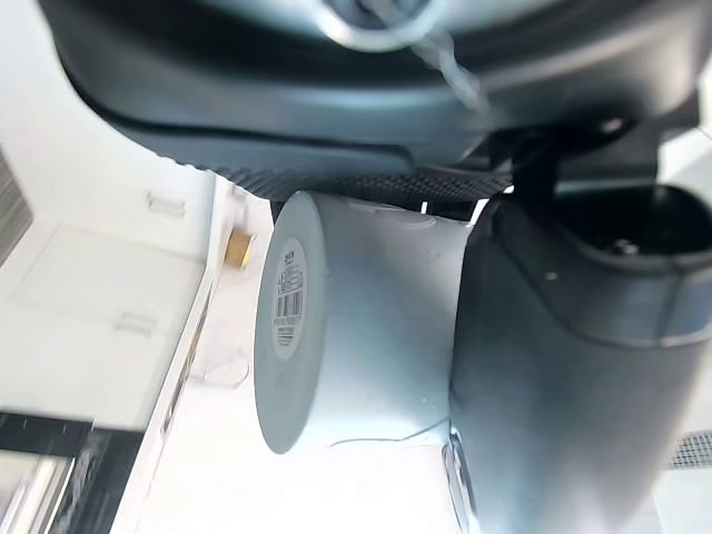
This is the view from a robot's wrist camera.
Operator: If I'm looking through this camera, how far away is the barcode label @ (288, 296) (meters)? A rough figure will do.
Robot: 0.08 meters
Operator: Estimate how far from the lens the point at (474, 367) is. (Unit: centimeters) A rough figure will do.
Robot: 6 centimeters
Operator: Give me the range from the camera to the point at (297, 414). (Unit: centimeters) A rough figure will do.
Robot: 7 centimeters
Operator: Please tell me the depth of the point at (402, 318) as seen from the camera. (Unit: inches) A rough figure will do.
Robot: 3 inches
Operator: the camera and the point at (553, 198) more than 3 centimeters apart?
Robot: yes
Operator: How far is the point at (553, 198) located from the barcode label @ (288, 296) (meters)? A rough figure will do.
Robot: 0.06 meters
